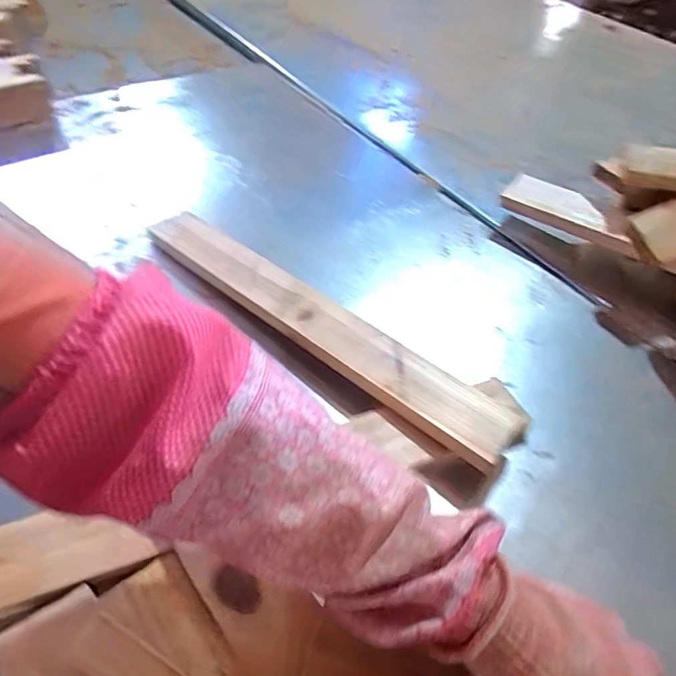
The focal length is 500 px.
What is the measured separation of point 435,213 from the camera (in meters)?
0.69

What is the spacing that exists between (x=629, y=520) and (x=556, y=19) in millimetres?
1621

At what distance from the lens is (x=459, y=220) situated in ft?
2.24

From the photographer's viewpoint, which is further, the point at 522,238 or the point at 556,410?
the point at 522,238

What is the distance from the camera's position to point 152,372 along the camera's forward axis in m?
0.20

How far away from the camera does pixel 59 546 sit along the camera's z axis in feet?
1.17

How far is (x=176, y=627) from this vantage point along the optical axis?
328mm

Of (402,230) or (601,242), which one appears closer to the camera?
(601,242)

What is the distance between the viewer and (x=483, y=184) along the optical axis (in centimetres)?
76.0

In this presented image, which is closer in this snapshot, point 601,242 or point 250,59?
point 601,242

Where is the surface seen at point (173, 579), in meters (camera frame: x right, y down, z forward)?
(-0.115, 0.168, 0.347)

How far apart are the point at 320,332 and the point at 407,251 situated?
0.671ft

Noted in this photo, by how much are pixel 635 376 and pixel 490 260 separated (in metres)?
0.21

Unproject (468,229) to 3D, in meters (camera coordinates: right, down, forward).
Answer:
(0.176, -0.146, 0.671)

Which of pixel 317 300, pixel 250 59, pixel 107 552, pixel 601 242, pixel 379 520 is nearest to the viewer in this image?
pixel 379 520

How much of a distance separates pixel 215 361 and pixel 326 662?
0.20 metres

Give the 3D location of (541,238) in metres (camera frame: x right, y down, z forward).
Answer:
(0.275, -0.134, 0.674)

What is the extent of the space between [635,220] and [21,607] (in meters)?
0.66

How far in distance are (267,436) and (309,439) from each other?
0.078ft

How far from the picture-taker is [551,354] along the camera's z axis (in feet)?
1.74

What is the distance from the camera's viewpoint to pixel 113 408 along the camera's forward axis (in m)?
0.20

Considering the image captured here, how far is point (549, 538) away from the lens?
1.368ft

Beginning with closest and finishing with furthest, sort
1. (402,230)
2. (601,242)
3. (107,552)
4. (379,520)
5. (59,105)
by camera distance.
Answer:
(379,520) < (107,552) < (601,242) < (402,230) < (59,105)
